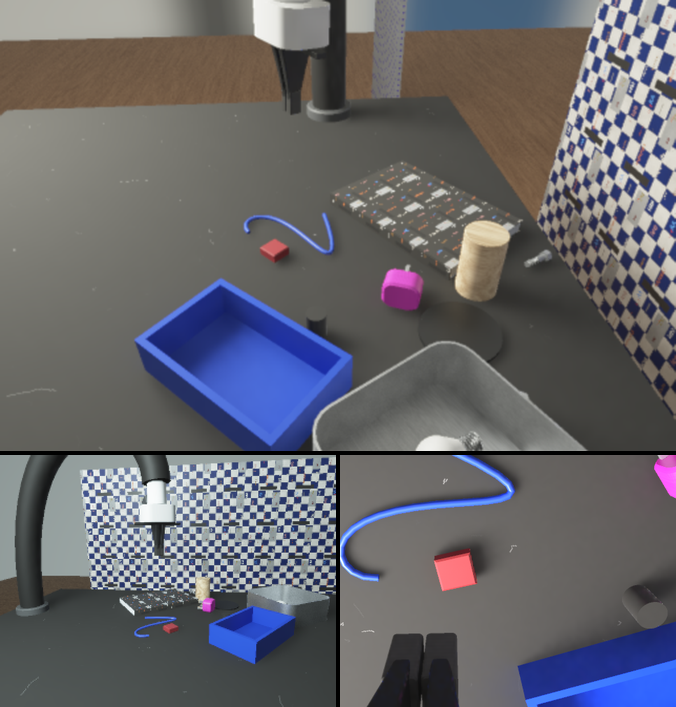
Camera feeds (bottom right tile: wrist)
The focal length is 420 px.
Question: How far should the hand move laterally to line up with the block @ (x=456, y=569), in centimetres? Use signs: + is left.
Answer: -1.2

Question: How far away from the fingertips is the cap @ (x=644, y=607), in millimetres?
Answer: 220

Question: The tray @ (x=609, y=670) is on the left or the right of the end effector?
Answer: right

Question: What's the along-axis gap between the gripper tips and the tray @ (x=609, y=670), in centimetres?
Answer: 15.0

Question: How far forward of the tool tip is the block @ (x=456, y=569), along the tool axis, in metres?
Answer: 0.171

